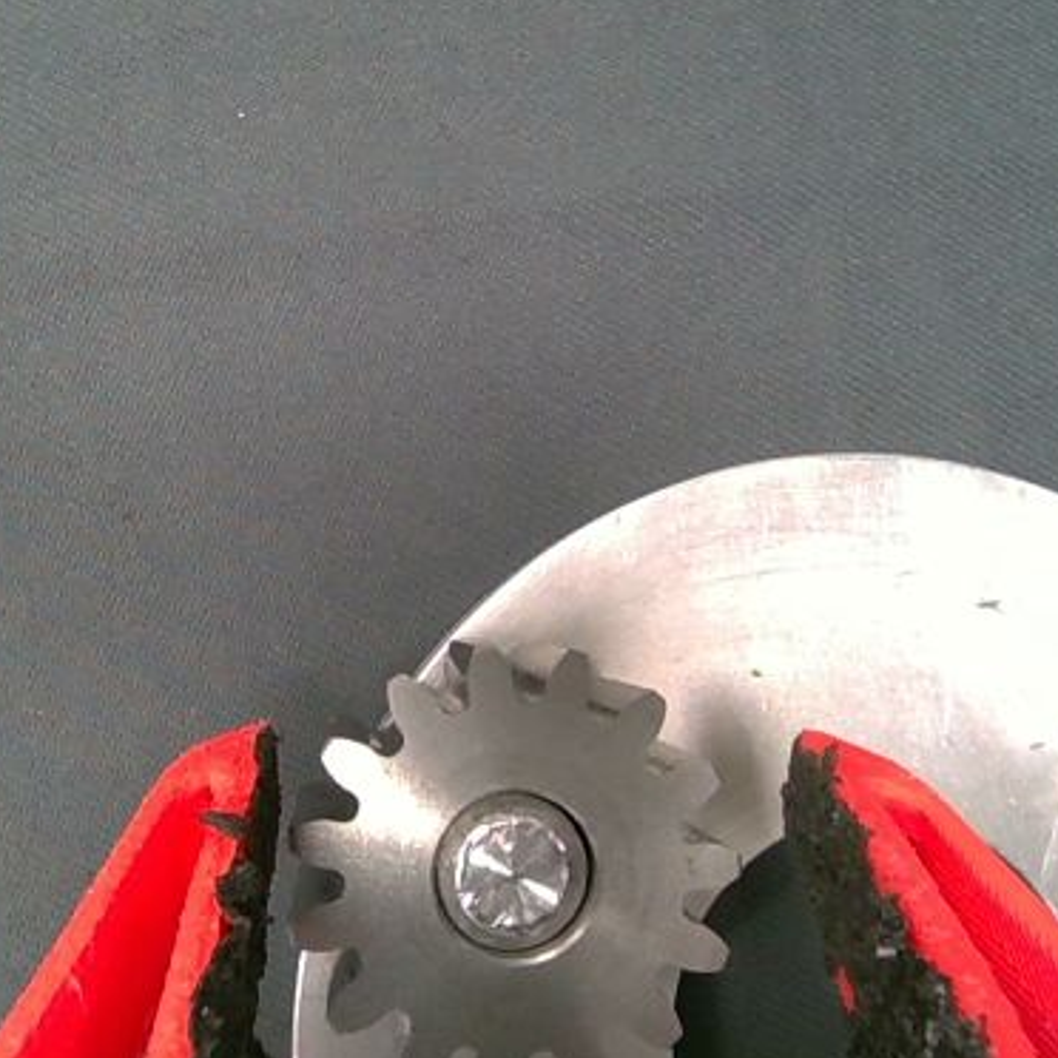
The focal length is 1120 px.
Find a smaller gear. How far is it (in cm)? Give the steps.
Pixel: (507, 871)
Edge pixels: (319, 880), (729, 880)
Apparent size = 729 − 319 = 410 px
Real size ≈ 3.6 cm
Distance from the camera = focal length × real size / apparent size = 1120 × 3.6 / 410 = 9.8 cm
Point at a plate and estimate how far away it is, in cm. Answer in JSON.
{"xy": [871, 601], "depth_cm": 13.8}
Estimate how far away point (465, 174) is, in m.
0.146
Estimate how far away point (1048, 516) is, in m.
0.141
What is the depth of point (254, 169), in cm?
14.4
